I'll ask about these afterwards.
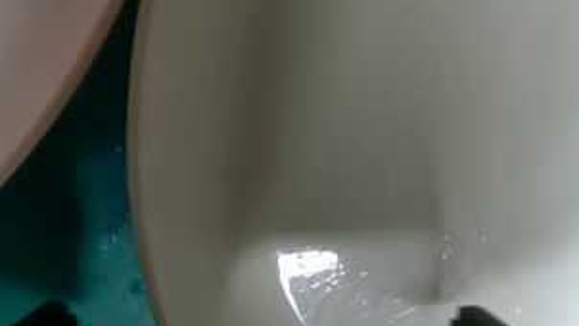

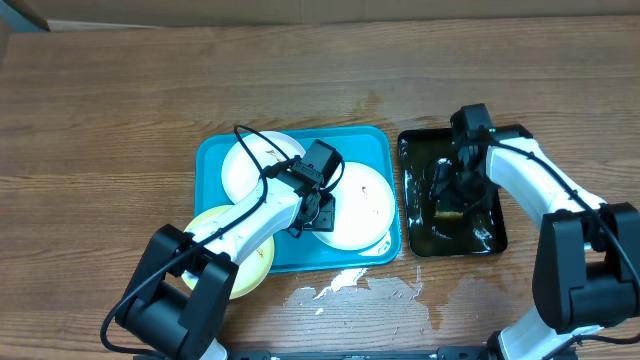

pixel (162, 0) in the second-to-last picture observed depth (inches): 3.0
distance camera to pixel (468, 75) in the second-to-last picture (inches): 3.7
